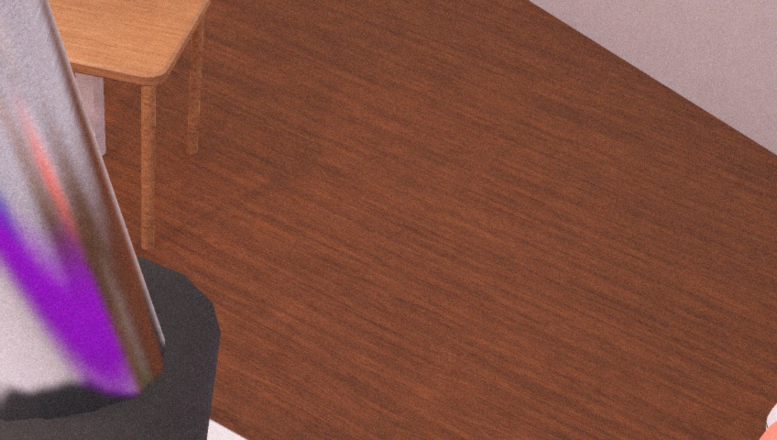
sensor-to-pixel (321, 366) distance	171 centimetres
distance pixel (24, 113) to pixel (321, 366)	153 centimetres
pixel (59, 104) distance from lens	23 centimetres
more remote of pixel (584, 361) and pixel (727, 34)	Pixel (727, 34)
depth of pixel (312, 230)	202 centimetres
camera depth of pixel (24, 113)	22 centimetres
